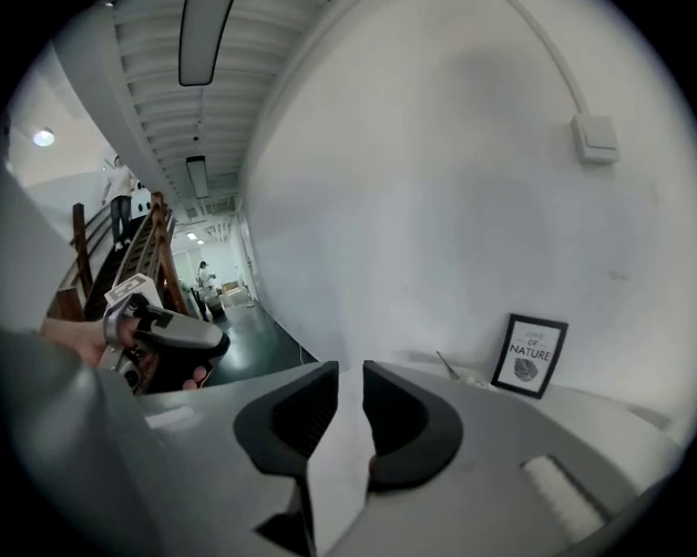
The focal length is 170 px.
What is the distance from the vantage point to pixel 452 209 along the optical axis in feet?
1.198

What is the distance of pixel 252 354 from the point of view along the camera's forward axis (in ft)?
6.491

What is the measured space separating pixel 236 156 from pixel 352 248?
8.420 feet

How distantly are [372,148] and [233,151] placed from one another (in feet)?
7.877

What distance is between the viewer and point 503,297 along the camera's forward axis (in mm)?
321

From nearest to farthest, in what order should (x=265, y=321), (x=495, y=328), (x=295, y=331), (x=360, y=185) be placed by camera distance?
1. (x=495, y=328)
2. (x=360, y=185)
3. (x=295, y=331)
4. (x=265, y=321)

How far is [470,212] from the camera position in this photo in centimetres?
33.4

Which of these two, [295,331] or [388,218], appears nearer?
[388,218]

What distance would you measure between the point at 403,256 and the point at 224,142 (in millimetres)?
2474

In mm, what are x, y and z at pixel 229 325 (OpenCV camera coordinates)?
(-2510, 987, 3067)

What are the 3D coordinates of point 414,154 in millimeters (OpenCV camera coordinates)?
(183, -344, 383)

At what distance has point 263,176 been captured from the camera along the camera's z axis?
1359mm

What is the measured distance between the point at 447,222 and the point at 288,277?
136.9cm

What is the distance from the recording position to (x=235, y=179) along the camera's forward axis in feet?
8.077

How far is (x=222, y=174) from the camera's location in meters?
2.152

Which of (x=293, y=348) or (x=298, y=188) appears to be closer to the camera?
(x=298, y=188)

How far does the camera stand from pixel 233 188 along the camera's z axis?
99.15 inches

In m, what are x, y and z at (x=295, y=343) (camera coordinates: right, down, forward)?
(-0.696, 0.856, 2.063)

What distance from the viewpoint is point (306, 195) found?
0.865 m

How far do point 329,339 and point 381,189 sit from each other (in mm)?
1030

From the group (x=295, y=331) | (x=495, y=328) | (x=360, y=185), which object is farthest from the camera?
(x=295, y=331)

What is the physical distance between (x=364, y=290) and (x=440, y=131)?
622mm
